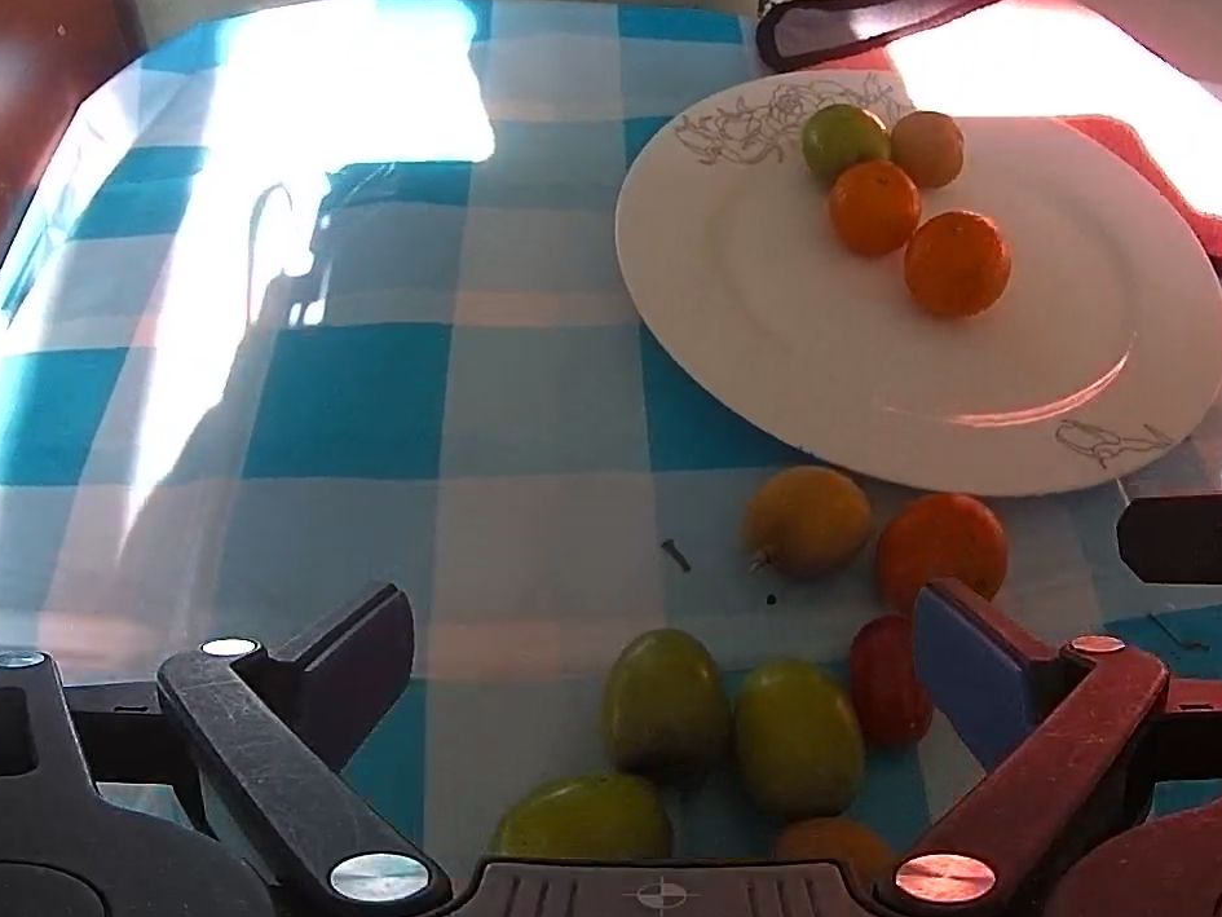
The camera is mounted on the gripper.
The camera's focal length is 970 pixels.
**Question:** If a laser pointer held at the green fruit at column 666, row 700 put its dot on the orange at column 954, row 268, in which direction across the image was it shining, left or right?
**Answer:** Right.

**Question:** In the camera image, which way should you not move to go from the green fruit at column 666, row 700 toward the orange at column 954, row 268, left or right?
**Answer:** Left.

